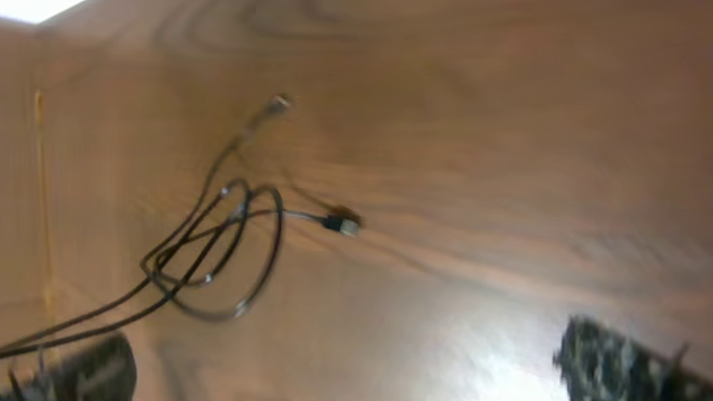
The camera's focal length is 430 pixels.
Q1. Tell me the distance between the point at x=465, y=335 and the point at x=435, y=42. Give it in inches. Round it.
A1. ~9 in

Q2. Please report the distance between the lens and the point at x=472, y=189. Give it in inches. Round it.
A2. ~13 in

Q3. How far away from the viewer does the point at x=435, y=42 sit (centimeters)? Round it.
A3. ~34 cm

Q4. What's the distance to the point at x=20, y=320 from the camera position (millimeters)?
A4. ~912 mm

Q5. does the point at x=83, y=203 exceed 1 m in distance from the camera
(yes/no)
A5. No

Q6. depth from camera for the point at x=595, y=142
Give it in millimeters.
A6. ~282 mm

